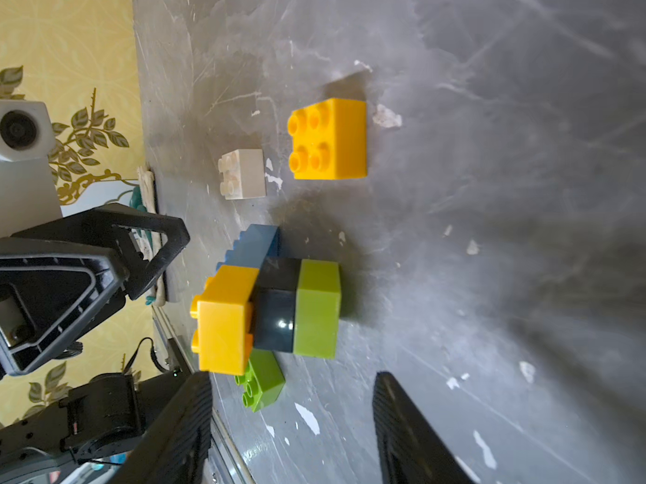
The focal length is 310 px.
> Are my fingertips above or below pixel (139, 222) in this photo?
Below
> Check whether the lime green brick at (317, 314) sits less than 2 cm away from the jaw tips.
No
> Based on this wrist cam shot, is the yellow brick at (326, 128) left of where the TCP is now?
No
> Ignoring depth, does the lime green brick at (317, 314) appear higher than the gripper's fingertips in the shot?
Yes
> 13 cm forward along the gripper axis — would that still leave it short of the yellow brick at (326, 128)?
No
